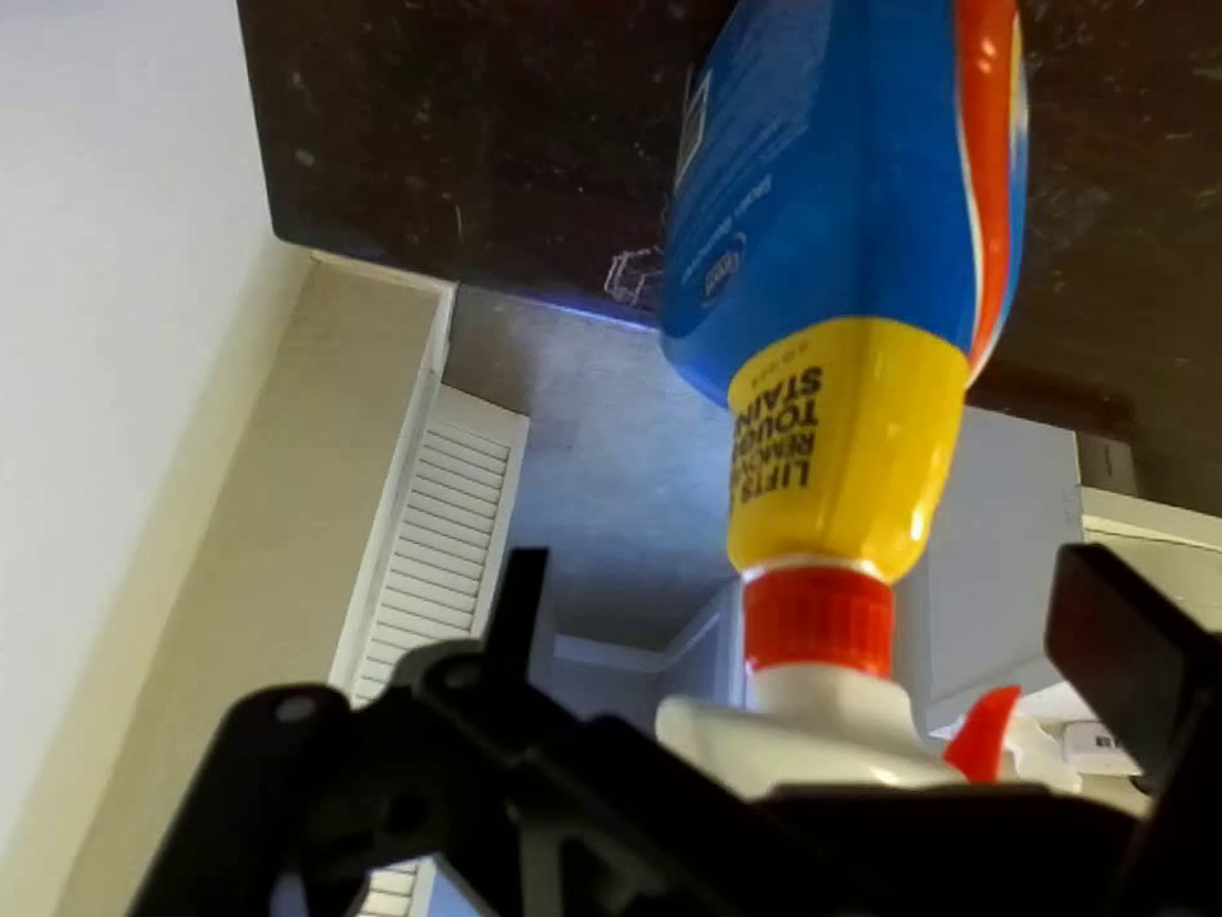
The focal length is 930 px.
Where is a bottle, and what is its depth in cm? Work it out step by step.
Location: (848, 199)
Opposite edges: (675, 366), (964, 392)
Apparent span = sqrt((964 - 675)**2 + (392 - 366)**2) = 290 px
Actual span ~ 7.8 cm
Depth = focal length * actual span / apparent span = 930 * 7.8 / 290 = 25.0 cm
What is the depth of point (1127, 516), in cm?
110.9
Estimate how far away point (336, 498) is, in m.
1.377
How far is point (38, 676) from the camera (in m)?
0.904
